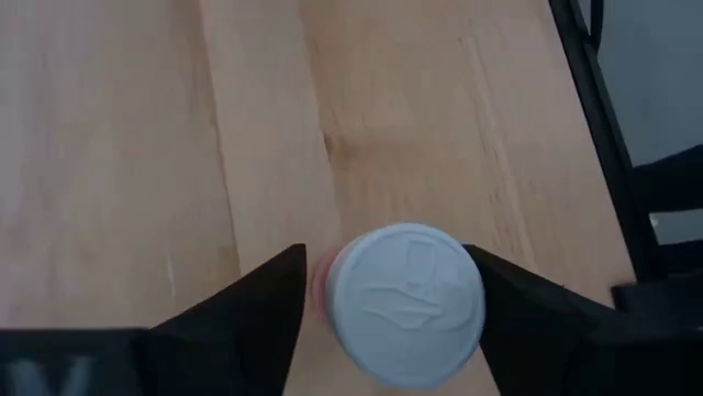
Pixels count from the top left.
Q1. What's the z-distance of point column 66, row 284 from the camera?
A1. 14.0 centimeters

Q2. What's the camera's distance to point column 480, row 230?
A2. 18.2 centimeters

Q3. Find the difference in distance from the camera, point column 140, row 47 versus the white-capped bottle at column 405, row 305.
A3. 8.0 centimeters

Q4. Quick one: depth of point column 444, row 122?
A4. 19.0 centimeters

Q5. Of the two, point column 226, row 120 and point column 510, row 75, which is closest to the camera?
A5. point column 226, row 120

Q6. Checking: how far is point column 416, row 189 from my camera right now?
A6. 17.9 centimeters

